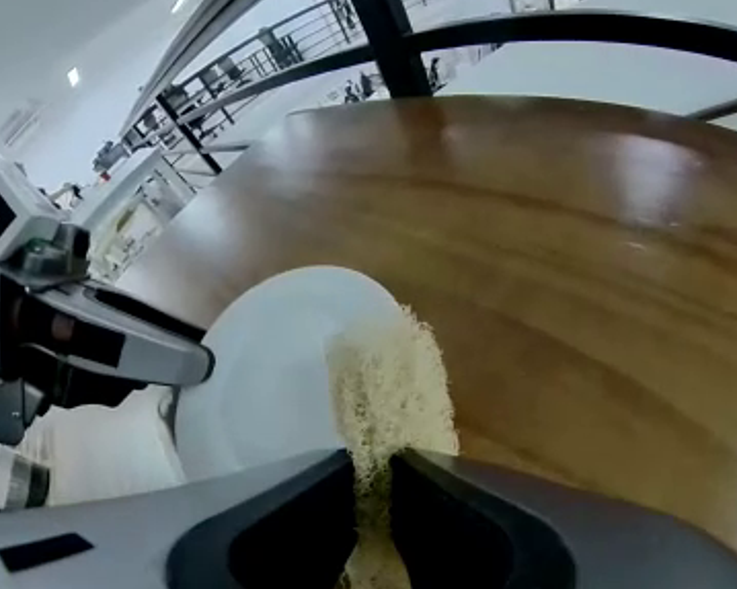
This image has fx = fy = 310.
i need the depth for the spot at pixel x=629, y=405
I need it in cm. 10.6 cm
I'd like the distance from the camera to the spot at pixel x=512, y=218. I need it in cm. 18.6 cm
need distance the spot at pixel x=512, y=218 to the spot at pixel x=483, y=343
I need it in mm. 88 mm
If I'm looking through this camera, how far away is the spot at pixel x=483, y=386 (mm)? 139 mm
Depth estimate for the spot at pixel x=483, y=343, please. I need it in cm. 15.2 cm
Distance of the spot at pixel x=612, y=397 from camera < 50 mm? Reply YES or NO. NO
